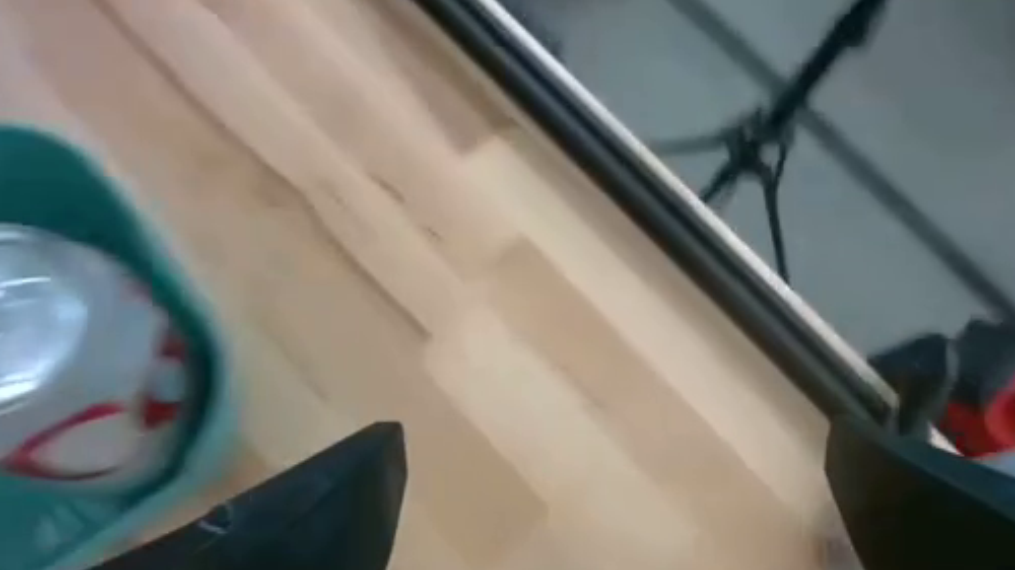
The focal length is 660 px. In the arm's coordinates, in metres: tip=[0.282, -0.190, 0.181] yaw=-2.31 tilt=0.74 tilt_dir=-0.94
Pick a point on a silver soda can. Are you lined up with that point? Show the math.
Silver soda can: at (53, 343)
Where the gripper would land, going straight down: (518, 542)
Offset right in the picture ≈ -0.130 m
Offset up in the picture ≈ 0.036 m
Picture right, in the arm's axes = (cos(yaw), sin(yaw)) = (cos(-2.31), sin(-2.31)) = (-0.674, -0.739)
Picture up, in the arm's axes = (-sin(yaw), cos(yaw)) = (0.739, -0.674)
Move = offset right × picture right + offset up × picture up = -0.130 × (-0.674, -0.739) + 0.036 × (0.739, -0.674) = (0.114, 0.072) m
Target = tip + move = (0.282, -0.190) + (0.114, 0.072) = (0.396, -0.118) m
Length of the move = √(0.114² + 0.072²) = 0.135 m
Lined up (within 0.02 m)? 0.135 ≥ 0.02, so no
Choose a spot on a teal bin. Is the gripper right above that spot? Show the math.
Teal bin: at (17, 532)
Where the gripper would land, going straight down: (518, 542)
Offset right in the picture ≈ -0.193 m
Offset up in the picture ≈ -0.001 m
Picture right, in the arm's axes = (cos(yaw), sin(yaw)) = (cos(-2.31), sin(-2.31)) = (-0.674, -0.739)
Picture up, in the arm's axes = (-sin(yaw), cos(yaw)) = (0.739, -0.674)
Move = offset right × picture right + offset up × picture up = -0.193 × (-0.674, -0.739) + (-0.001) × (0.739, -0.674) = (0.129, 0.143) m
Target = tip + move = (0.282, -0.190) + (0.129, 0.143) = (0.411, -0.047) m
Length of the move = √(0.129² + 0.143²) = 0.193 m
Lined up (within 0.02 m)? 0.193 ≥ 0.02, so no
